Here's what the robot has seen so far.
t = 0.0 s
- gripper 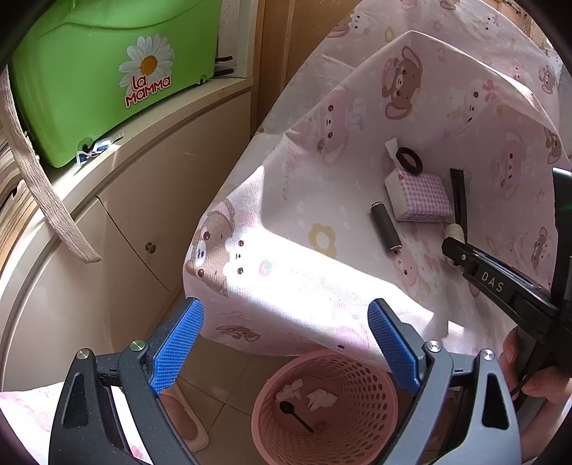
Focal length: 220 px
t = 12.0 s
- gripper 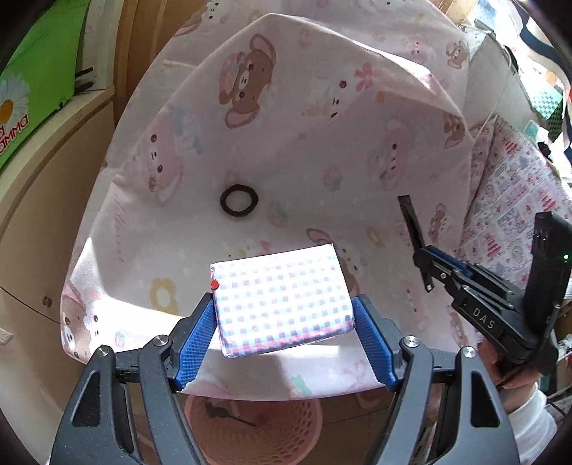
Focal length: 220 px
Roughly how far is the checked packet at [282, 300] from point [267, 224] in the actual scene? 13.8 centimeters
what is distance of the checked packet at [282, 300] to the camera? 10.6 centimeters
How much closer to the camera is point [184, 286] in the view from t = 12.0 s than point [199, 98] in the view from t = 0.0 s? 14.7 centimeters
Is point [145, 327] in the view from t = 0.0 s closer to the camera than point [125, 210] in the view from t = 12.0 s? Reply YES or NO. NO
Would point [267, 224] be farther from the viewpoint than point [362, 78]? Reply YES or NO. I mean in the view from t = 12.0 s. YES
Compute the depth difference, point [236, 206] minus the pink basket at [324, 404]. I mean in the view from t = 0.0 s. -24.9 centimeters
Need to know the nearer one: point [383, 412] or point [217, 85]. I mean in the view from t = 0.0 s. point [383, 412]
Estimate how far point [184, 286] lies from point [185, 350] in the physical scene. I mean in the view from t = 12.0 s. 11.0 centimeters
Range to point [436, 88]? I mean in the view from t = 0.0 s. 15.6 centimeters
